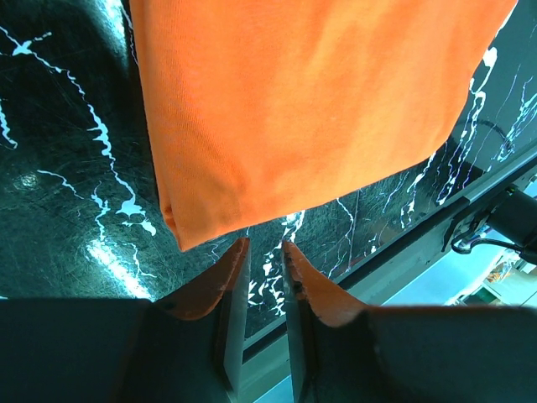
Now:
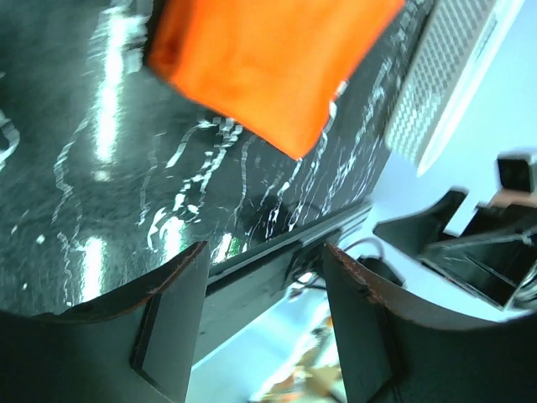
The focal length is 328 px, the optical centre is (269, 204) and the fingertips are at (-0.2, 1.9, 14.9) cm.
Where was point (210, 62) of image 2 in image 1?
[221, 206]
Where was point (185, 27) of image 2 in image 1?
[172, 197]
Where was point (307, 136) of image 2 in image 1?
[433, 136]
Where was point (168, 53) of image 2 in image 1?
[171, 217]
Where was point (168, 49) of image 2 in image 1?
[170, 214]
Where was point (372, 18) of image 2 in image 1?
out of view
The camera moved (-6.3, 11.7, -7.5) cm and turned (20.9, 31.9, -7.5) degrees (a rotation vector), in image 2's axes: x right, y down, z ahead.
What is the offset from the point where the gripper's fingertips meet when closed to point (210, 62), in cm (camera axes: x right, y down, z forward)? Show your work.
Same point in image 1: (221, 206)
Lens distortion: small
With the camera's turn undone = (221, 206) rotated by (-20.9, -31.9, 7.5) degrees = (-35, 331)
Parallax in y = 331 - 62 = 269 px
Pixels from centre = 331 - 204 = 127 px
Depth = (focal length * move down - pixels from centre * move ahead) / parallax = (328 * 11.7 - 127 * (-7.5)) / 269 = (3837.6 - (-952.5)) / 269 = 4790.1 / 269 = 17.8 cm
Right of the camera = (x - centre x) * depth / focal length = (210 - 269) * 17.8 / 328 = -3.2 cm
Down from the camera = (y - centre y) * depth / focal length = (62 - 204) * 17.8 / 328 = -7.7 cm
Offset = (right, down, depth) - fingertips = (-3.2, -7.7, 17.8) - (-0.2, 1.9, 14.9) = (-3.0, -9.6, 2.9) cm
Between the fingers? no
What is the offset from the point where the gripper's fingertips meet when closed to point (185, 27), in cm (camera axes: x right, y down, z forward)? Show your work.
Same point in image 1: (172, 197)
Lens distortion: small
With the camera's turn undone = (172, 197) rotated by (-20.9, -31.9, 7.5) degrees = (-128, 314)
Parallax in x = -128 - 185 = -313 px
Pixels from centre = -128 - 269 = -397 px
Depth = (focal length * move right - pixels from centre * move ahead) / parallax = (328 * (-6.3) - (-397) * (-7.5)) / (-313) = (-2066.4 - 2977.5) / (-313) = -5043.9 / (-313) = 16.1 cm
Right of the camera = (x - centre x) * depth / focal length = (185 - 269) * 16.1 / 328 = -4.1 cm
Down from the camera = (y - centre y) * depth / focal length = (27 - 204) * 16.1 / 328 = -8.7 cm
Offset = (right, down, depth) - fingertips = (-4.1, -8.7, 16.1) - (-0.2, 1.9, 14.9) = (-3.9, -10.6, 1.2) cm
Between the fingers? no
